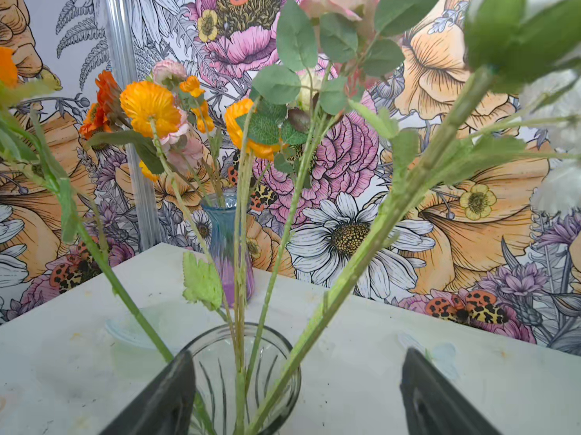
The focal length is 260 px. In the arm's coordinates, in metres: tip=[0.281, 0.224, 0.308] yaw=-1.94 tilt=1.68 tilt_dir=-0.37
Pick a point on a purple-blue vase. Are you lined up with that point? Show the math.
Purple-blue vase: at (220, 214)
Where the gripper would land if it went straight down: below the image
Gap right in the image ≈ -0.138 m
Gap up in the image ≈ 0.401 m
Image right, in the arm's axes = (cos(yaw), sin(yaw)) = (cos(-1.94), sin(-1.94)) = (-0.361, -0.933)
Image up, in the arm's axes = (-sin(yaw), cos(yaw)) = (0.933, -0.361)
Move = gap right × image right + gap up × image up = -0.138 × (-0.361, -0.933) + 0.401 × (0.933, -0.361) = (0.424, -0.016) m
New position = tip + move = (0.281, 0.224) + (0.424, -0.016) = (0.705, 0.208) m
Length of the move = √(0.424² + (-0.016)²) = 0.424 m
Lined up (within 0.02 m)? 0.424 ≥ 0.02, so no
